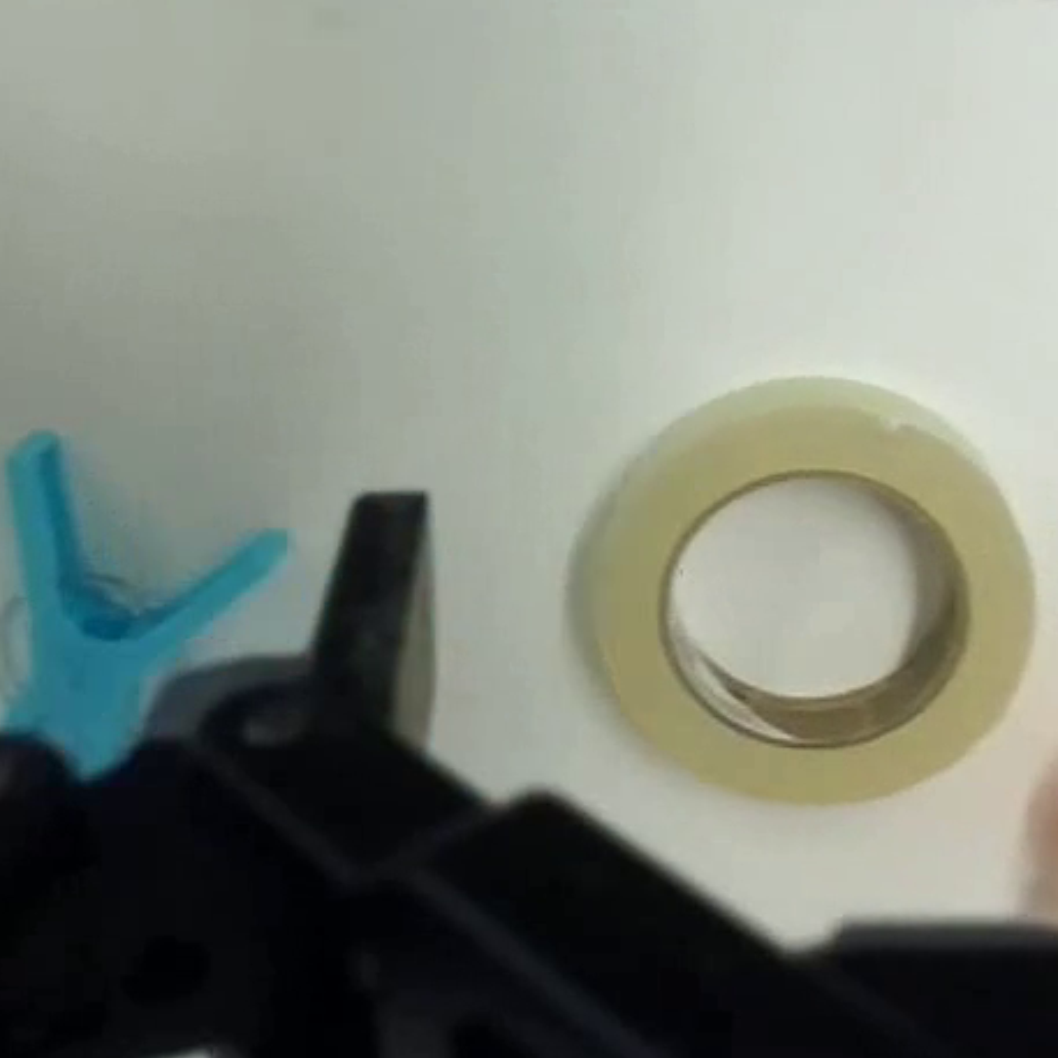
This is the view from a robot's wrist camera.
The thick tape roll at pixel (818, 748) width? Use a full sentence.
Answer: The span of the thick tape roll at pixel (818, 748) from edge to edge is 0.116 metres.
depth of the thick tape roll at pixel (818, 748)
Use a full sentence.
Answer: In this image, the depth of the thick tape roll at pixel (818, 748) is roughly 0.466 metres.
